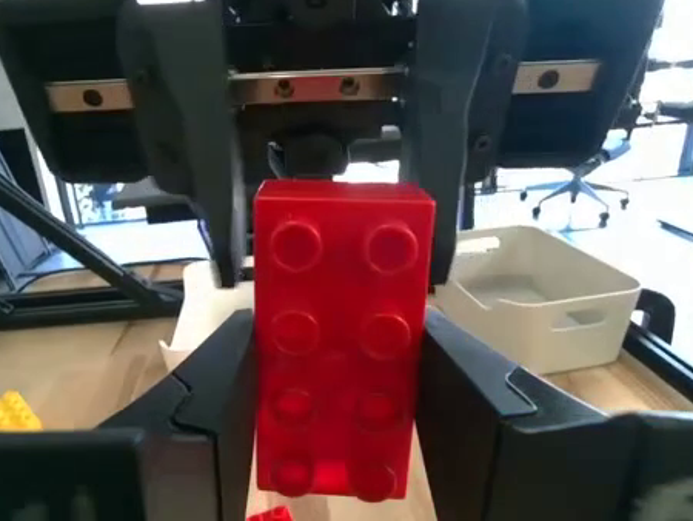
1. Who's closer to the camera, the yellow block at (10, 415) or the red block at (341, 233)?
The red block
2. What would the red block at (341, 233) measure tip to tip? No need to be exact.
61 mm
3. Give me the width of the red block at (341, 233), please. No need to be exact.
30 mm
